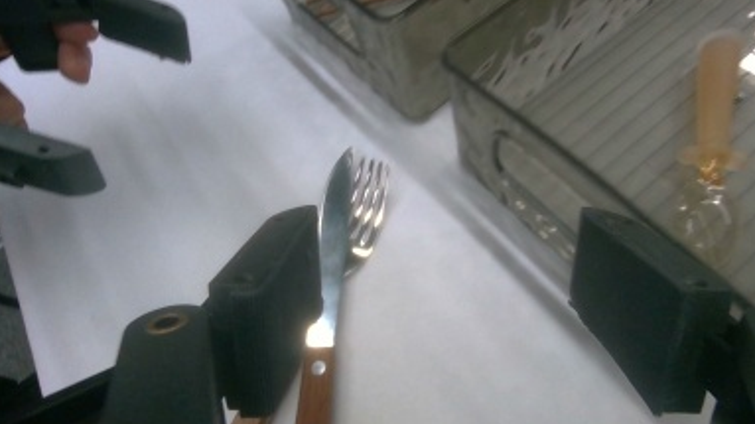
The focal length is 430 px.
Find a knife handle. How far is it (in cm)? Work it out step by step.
Position in the image: (320, 357)
Edges: (301, 393), (332, 395)
Apparent span = sqrt((332 - 301)^2 + (395 - 393)^2) = 31 px
Actual span: about 1.4 cm
Distance = focal length * actual span / apparent span = 430 * 1.4 / 31 = 19.4 cm
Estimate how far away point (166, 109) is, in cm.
29.5
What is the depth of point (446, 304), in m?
0.203
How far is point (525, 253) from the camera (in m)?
0.207
